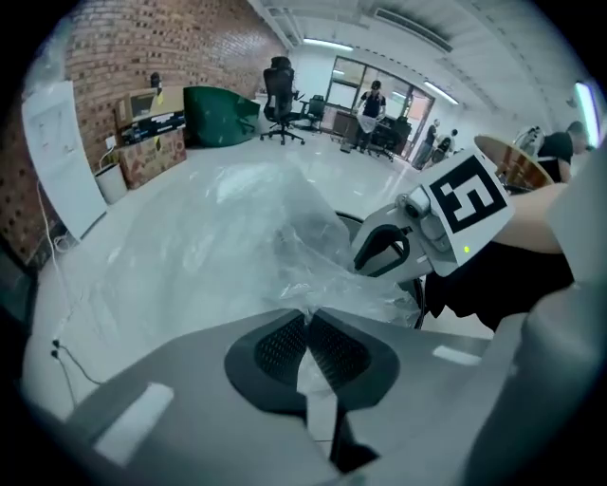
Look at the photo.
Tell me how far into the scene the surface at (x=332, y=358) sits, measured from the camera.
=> 76 mm
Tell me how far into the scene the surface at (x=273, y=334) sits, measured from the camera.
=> 69 mm
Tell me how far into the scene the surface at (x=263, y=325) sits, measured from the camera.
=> 73 mm
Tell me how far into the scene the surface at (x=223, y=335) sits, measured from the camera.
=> 58 mm
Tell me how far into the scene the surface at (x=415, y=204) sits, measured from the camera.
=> 123 mm
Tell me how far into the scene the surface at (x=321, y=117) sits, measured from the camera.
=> 3694 mm
